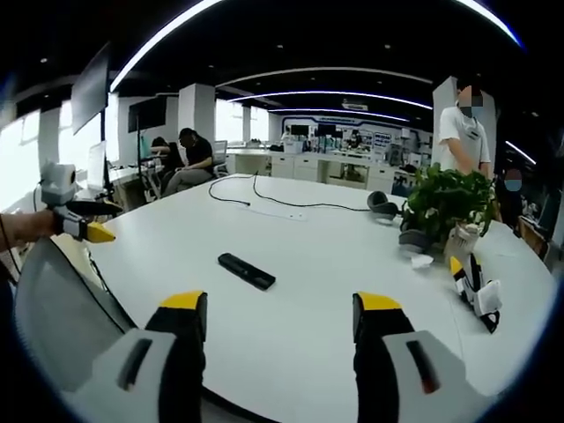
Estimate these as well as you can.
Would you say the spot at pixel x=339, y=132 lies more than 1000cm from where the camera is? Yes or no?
no
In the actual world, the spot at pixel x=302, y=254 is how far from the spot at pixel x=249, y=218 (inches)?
Approximately 11in.
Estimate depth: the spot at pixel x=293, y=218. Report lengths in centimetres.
Roughly 66cm.
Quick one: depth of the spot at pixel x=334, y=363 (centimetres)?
Around 19cm.
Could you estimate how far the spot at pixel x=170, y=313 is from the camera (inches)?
It's about 3in away.
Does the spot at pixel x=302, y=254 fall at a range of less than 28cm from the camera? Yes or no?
no
